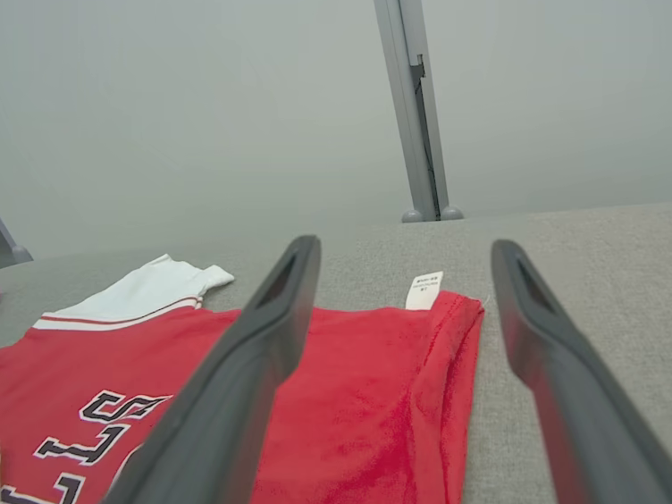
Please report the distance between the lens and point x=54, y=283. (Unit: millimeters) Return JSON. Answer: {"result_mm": 556}
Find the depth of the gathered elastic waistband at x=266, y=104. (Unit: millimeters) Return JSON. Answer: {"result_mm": null}
